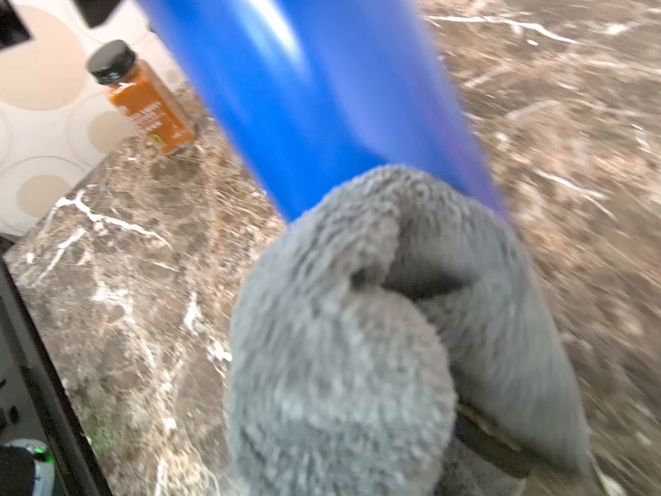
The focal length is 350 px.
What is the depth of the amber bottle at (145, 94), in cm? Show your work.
Actual size ≈ 4.7 cm
Edge pixels: (123, 113), (162, 81)
Size in pixels = √((162 − 123)² + (113 − 81)²) = 50 px
Distance = focal length × actual size / size in pixels = 350 × 4.7 / 50 = 32.9 cm
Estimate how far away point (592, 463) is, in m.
0.183
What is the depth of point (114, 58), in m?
0.317
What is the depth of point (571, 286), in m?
0.225
